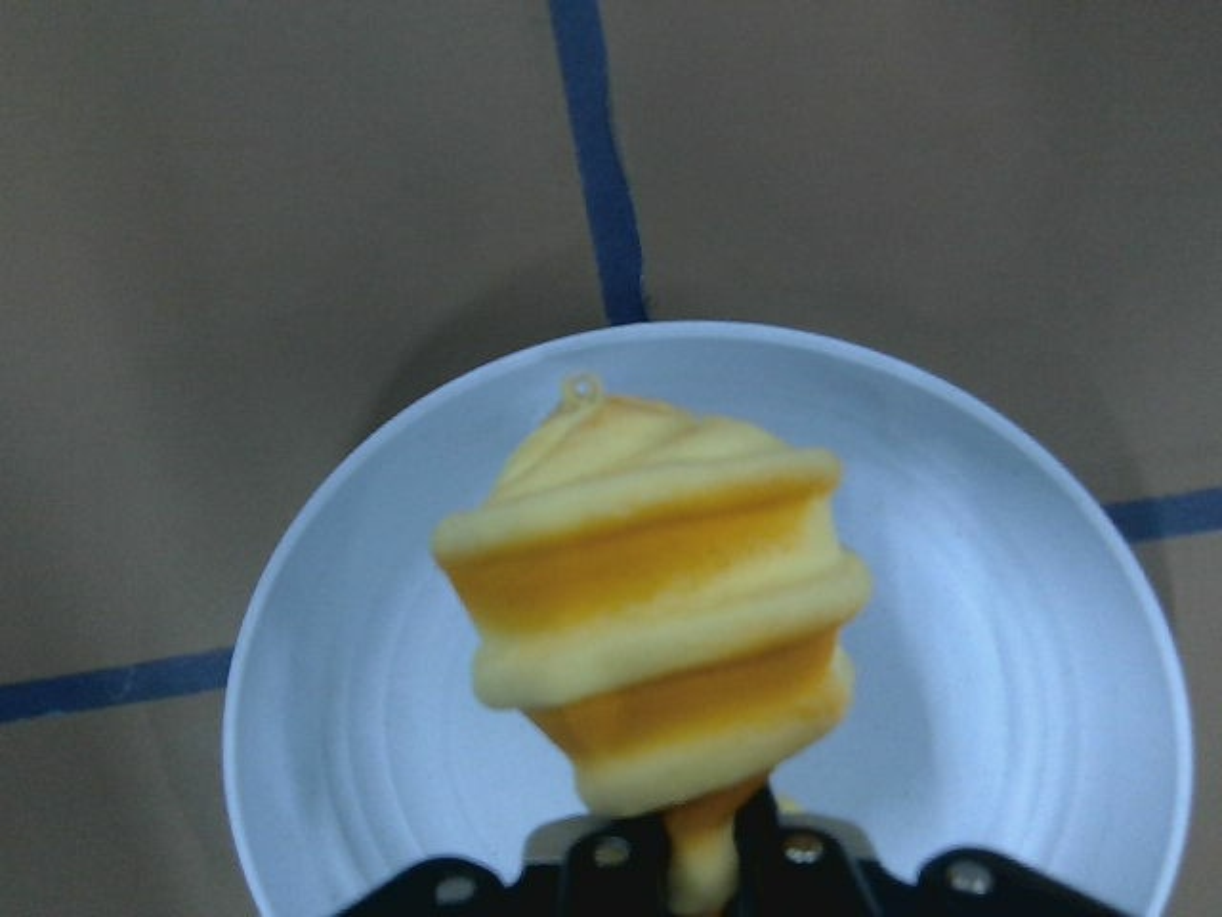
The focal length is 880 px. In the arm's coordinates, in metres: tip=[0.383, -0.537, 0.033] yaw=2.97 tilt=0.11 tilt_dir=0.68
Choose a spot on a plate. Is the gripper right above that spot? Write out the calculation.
Plate: at (1016, 725)
Spot straight below the gripper: (682, 695)
Offset right in the picture ≈ 0.073 m
Offset up in the picture ≈ -0.007 m
Picture right, in the arm's axes = (cos(yaw), sin(yaw)) = (cos(2.97), sin(2.97)) = (-0.985, 0.171)
Picture up, in the arm's axes = (-sin(yaw), cos(yaw)) = (-0.171, -0.985)
Move = offset right * picture right + offset up * picture up = 0.073 * (-0.985, 0.171) + (-0.007) * (-0.171, -0.985) = (-0.071, 0.019) m
New position = tip + move = (0.383, -0.537) + (-0.071, 0.019) = (0.312, -0.518) m
Distance to move = sqrt((-0.071)^2 + 0.019^2) = 0.073 m
Lined up (within 0.02 m)? 0.073 >= 0.02, so no
